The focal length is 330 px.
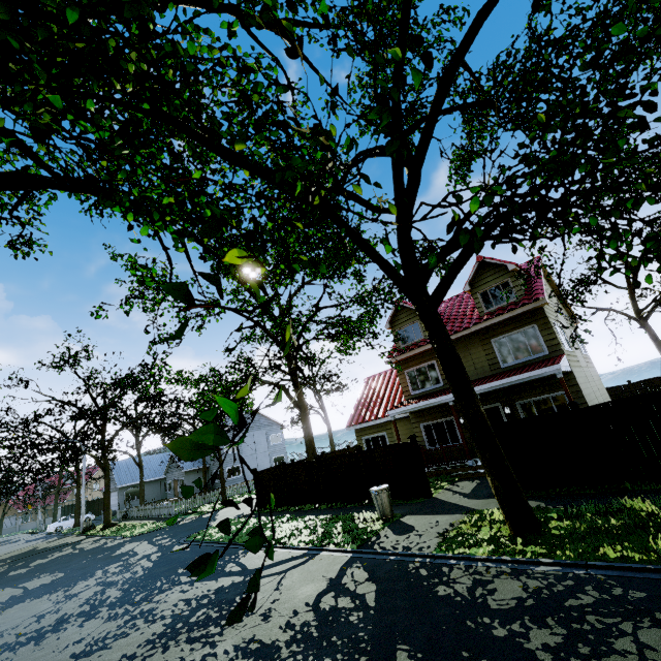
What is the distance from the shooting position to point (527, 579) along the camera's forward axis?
5441 millimetres

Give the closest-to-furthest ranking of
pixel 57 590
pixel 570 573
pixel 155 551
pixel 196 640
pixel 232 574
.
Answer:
pixel 570 573
pixel 196 640
pixel 232 574
pixel 57 590
pixel 155 551

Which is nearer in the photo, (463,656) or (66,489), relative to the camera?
(463,656)

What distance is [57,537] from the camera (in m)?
32.6

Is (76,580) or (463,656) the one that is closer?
(463,656)

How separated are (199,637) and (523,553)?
246 inches

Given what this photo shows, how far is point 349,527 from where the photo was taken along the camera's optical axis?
1086cm

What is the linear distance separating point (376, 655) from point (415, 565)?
115 inches

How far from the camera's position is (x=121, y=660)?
5.86m

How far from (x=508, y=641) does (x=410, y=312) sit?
51.8 ft

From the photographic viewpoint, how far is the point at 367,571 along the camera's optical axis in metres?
7.24

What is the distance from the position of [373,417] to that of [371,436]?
1.50 meters

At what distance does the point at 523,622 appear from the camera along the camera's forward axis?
14.5ft

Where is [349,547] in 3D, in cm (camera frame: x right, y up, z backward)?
(52, -589, -895)

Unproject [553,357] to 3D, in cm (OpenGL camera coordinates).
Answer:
(928, -114, -1378)

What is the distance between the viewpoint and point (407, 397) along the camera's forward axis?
18641 mm

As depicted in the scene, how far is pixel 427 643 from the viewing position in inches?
174

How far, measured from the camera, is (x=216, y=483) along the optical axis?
41219 mm

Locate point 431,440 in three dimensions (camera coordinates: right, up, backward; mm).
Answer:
(5332, -5824, -17500)

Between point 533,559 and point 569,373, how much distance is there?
10027 mm

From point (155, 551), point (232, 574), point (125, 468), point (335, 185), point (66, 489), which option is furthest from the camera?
point (66, 489)

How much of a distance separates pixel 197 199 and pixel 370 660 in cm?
728
